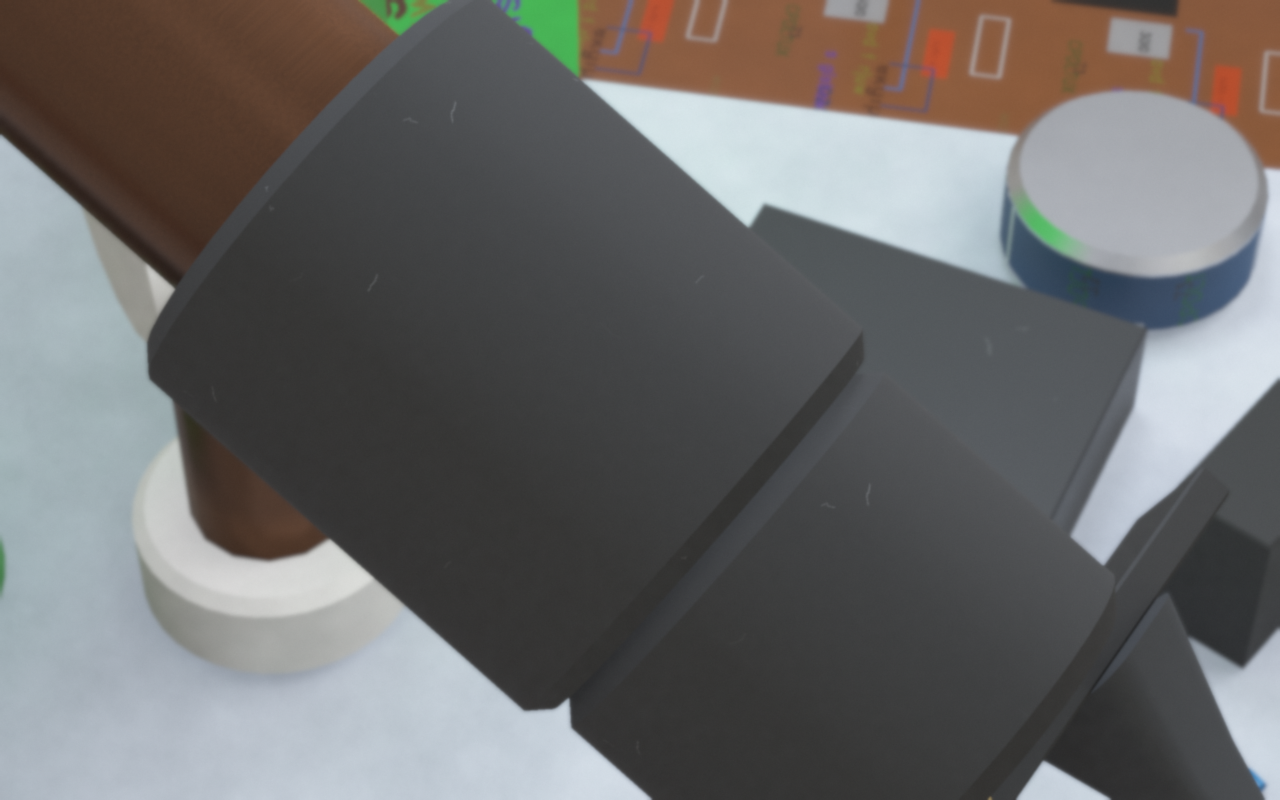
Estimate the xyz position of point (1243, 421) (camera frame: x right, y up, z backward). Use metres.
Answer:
(0.177, -0.006, -0.958)

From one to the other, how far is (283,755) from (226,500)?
0.08m

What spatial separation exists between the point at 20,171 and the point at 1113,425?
380mm

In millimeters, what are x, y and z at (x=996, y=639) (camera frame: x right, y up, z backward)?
(48, -32, -436)

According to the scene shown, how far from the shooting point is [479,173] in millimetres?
434

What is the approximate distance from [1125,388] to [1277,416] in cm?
6.2

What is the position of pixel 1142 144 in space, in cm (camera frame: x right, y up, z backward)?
(16.4, 8.3, -106.8)

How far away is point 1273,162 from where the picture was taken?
7.377 ft

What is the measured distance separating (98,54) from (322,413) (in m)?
0.06

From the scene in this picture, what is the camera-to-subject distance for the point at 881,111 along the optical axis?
89.85 inches

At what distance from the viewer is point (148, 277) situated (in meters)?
0.84

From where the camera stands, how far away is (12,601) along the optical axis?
986 mm

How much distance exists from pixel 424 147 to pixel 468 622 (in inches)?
2.58

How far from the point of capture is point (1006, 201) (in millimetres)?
1065

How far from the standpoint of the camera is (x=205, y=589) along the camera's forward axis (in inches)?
37.20

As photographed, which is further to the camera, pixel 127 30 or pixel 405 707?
pixel 405 707

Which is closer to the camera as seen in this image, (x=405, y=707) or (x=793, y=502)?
(x=793, y=502)

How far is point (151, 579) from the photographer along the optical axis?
959mm

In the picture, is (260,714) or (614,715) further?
(260,714)

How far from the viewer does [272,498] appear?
931 mm

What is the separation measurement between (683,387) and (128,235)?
0.09m
